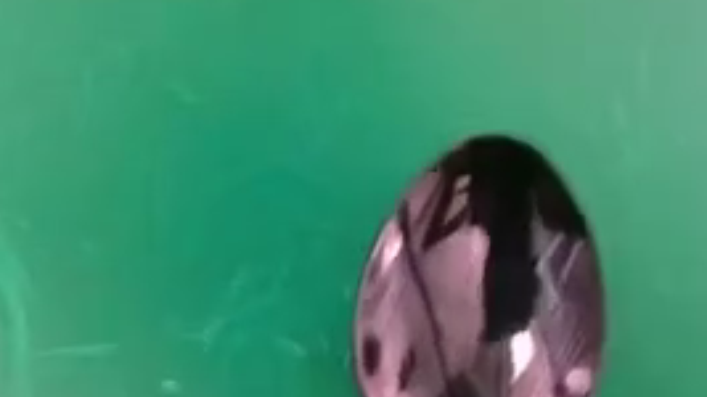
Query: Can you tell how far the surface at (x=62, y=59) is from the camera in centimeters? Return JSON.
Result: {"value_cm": 16.7}
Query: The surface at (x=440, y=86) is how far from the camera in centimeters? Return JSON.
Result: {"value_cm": 16.5}
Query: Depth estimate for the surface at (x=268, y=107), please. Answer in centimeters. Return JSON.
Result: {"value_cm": 16.2}
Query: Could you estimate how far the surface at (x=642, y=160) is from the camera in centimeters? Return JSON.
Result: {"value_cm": 15.8}
